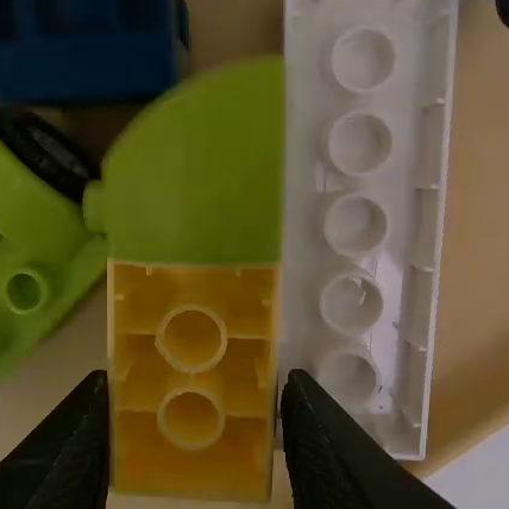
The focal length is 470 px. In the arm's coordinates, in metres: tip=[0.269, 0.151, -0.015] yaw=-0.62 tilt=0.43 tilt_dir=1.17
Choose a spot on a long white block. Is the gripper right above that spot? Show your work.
Long white block: at (356, 212)
Spot straight below the gripper: (195, 396)
Gap right in the picture ≈ 0.033 m
Gap up in the picture ≈ 0.038 m
Picture right, in the arm's axes = (cos(yaw), sin(yaw)) = (cos(-0.62), sin(-0.62)) = (0.814, -0.581)
Picture up, in the arm's axes = (-sin(yaw), cos(yaw)) = (0.581, 0.814)
Move = gap right × picture right + gap up × picture up = 0.033 × (0.814, -0.581) + 0.038 × (0.581, 0.814) = (0.049, 0.012) m
Target = tip + move = (0.269, 0.151) + (0.049, 0.012) = (0.318, 0.163) m
Distance to move = √(0.049² + 0.012²) = 0.050 m
Lined up (within 0.02 m)? 0.050 ≥ 0.02, so no
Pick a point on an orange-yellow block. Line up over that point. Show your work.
Orange-yellow block: at (194, 384)
Spot straight below the gripper: (195, 396)
Gap right in the picture ≈ 0.002 m
Gap up in the picture ≈ 0.010 m
Picture right, in the arm's axes = (cos(yaw), sin(yaw)) = (cos(-0.62), sin(-0.62)) = (0.814, -0.581)
Picture up, in the arm's axes = (-sin(yaw), cos(yaw)) = (0.581, 0.814)
Move = gap right × picture right + gap up × picture up = 0.002 × (0.814, -0.581) + 0.010 × (0.581, 0.814) = (0.007, 0.007) m
Target = tip + move = (0.269, 0.151) + (0.007, 0.007) = (0.276, 0.158) m
Distance to move = √(0.007² + 0.007²) = 0.010 m
Lined up already (within 0.02 m)? 0.010 < 0.02, so yes
